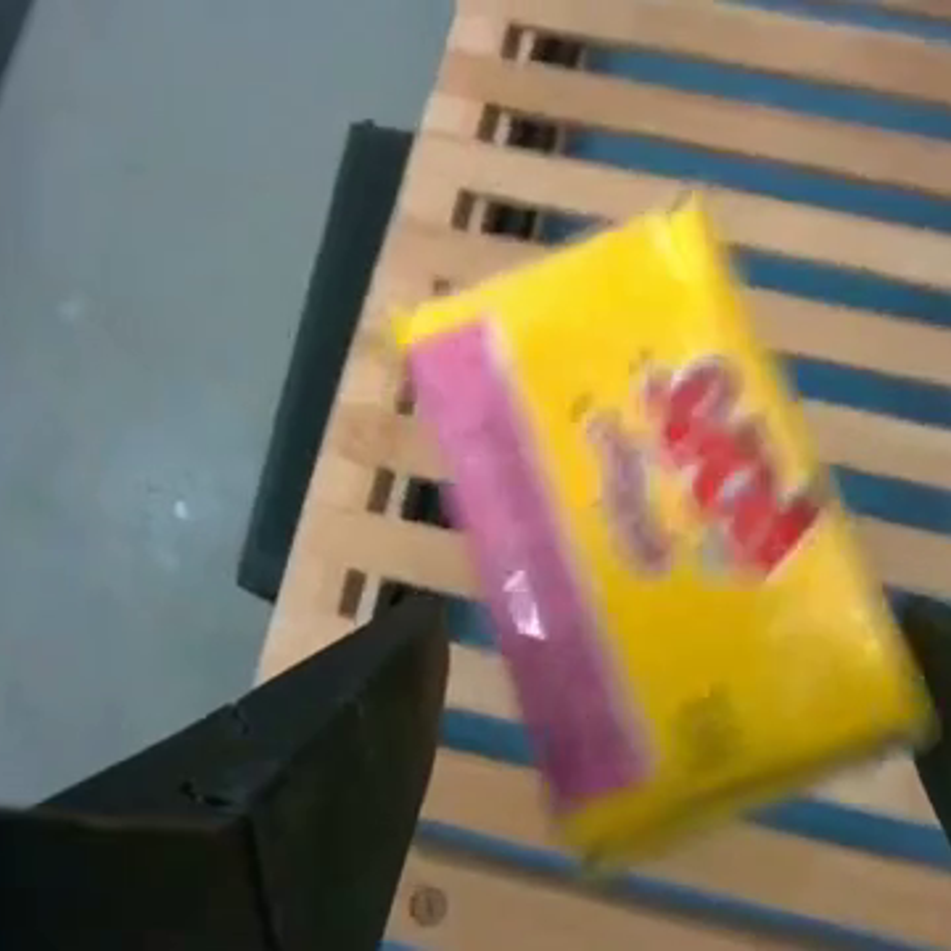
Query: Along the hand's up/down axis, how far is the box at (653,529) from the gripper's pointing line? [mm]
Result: 19 millimetres up
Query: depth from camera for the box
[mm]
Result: ~91 millimetres
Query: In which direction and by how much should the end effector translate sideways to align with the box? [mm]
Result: 4 millimetres left
